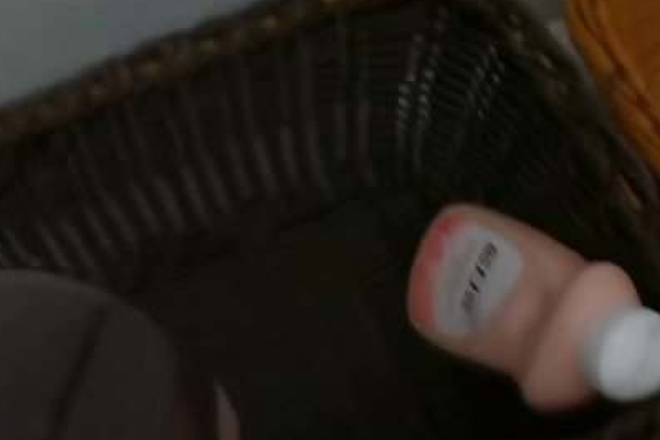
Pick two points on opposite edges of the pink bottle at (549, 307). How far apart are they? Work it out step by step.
Real size ≈ 4.6 cm
Edges: (516, 380), (574, 253)
Apparent size = √((574 − 516)² + (380 − 253)²) = 140 px
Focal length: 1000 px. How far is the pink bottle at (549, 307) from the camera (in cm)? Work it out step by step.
Distance = focal length × real size / apparent size = 1000 × 4.6 / 140 = 32.9 cm
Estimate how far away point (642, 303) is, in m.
0.33
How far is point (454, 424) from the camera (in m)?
0.40
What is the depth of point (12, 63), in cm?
40.5
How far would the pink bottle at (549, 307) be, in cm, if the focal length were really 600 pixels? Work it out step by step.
Distance = focal length × real size / apparent size = 600 × 4.6 / 140 = 19.7 cm
